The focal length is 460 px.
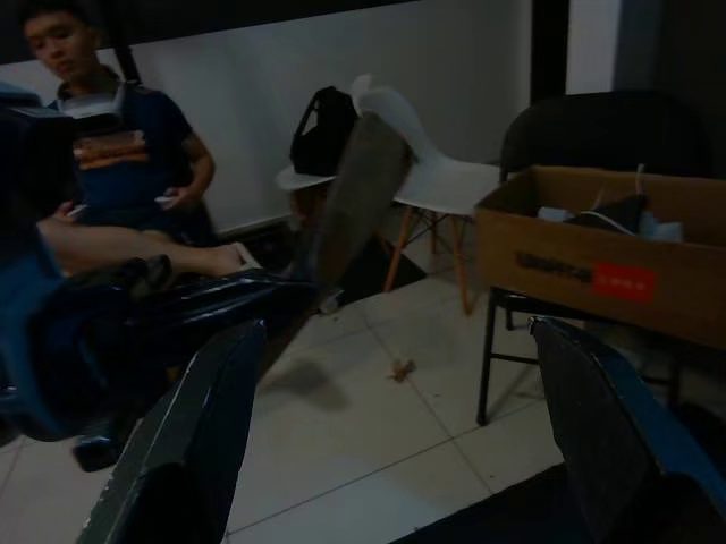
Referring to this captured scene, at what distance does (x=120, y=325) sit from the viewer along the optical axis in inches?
6.23

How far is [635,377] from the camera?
0.078 metres

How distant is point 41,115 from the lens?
0.510ft

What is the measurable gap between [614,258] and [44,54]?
1.499 metres

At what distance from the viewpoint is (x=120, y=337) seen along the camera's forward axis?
0.158 m

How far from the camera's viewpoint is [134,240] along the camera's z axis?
42.37 inches

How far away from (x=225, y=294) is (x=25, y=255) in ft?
0.222

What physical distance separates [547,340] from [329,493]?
1.045 metres

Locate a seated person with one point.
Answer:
(126, 171)

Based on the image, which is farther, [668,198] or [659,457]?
[668,198]

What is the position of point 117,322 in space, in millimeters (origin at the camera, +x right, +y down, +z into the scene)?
(-83, 19, 158)

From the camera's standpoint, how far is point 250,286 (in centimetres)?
16.2

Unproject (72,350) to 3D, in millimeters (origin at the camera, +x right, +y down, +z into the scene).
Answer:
(-95, 28, 152)

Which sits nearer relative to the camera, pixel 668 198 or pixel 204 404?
pixel 204 404

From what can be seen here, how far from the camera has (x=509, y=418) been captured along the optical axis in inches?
44.08

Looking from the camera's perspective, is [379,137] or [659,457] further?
[379,137]

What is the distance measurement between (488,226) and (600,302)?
0.249 meters

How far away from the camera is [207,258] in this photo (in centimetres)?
109.9
